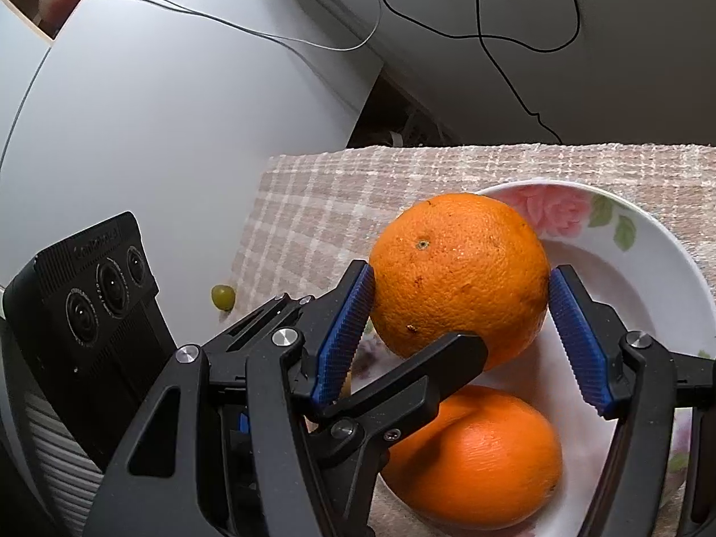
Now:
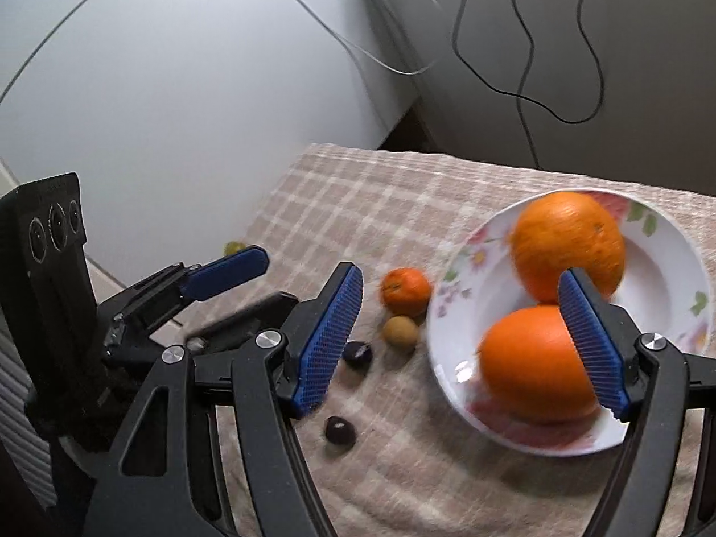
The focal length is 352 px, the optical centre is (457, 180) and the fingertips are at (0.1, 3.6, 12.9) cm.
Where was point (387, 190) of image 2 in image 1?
[329, 203]
